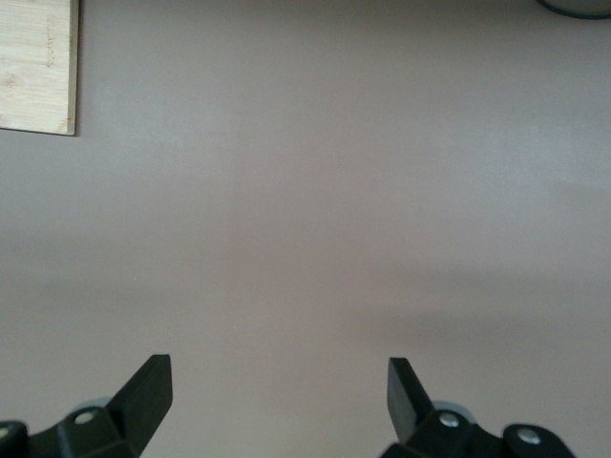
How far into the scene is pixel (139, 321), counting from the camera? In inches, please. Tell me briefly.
Pixel (139, 321) lies at roughly 22.3 in from the camera.

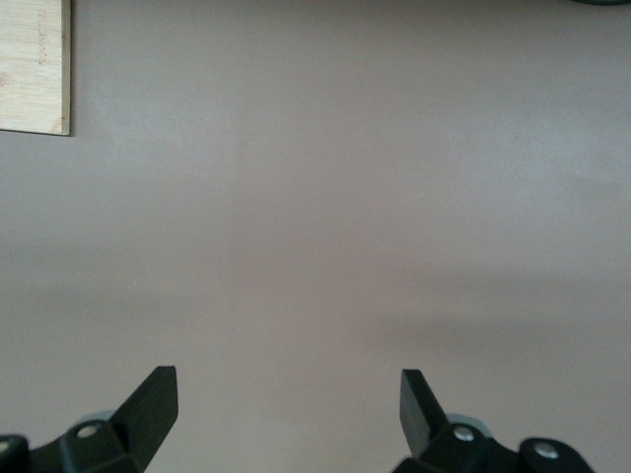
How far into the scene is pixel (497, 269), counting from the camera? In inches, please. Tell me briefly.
Pixel (497, 269) lies at roughly 21.5 in from the camera.

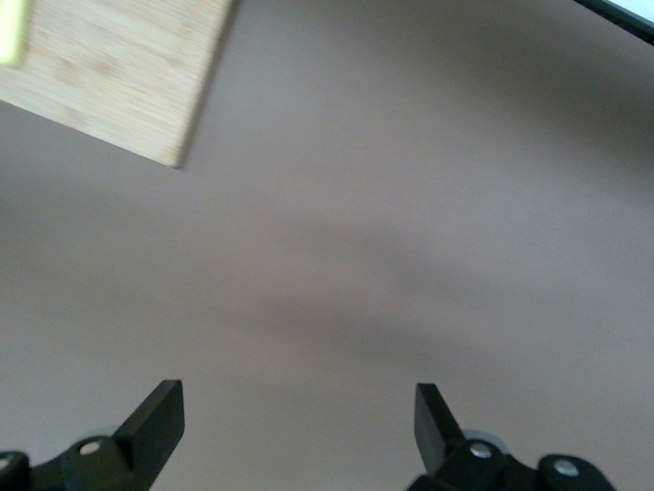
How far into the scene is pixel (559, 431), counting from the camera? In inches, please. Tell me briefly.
Pixel (559, 431) lies at roughly 19.9 in from the camera.

